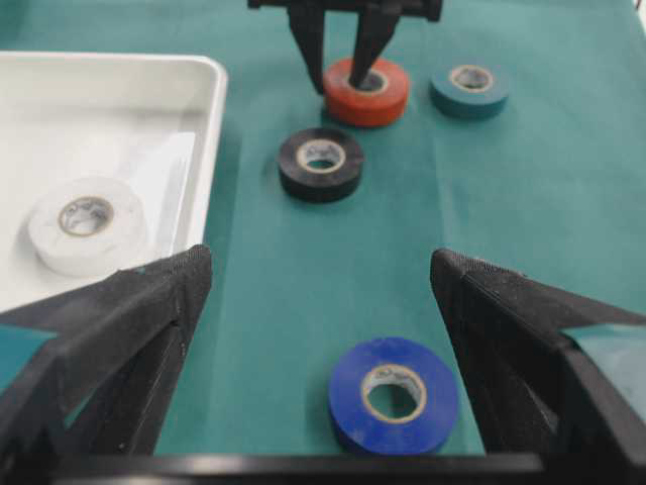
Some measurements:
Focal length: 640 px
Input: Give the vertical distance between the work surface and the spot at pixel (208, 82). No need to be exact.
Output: around 1 in
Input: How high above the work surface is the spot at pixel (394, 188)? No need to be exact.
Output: around 0 in
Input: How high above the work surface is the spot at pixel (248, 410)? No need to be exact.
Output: around 0 in
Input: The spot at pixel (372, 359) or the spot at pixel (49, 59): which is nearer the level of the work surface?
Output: the spot at pixel (372, 359)
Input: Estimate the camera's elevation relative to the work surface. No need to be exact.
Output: around 14 in
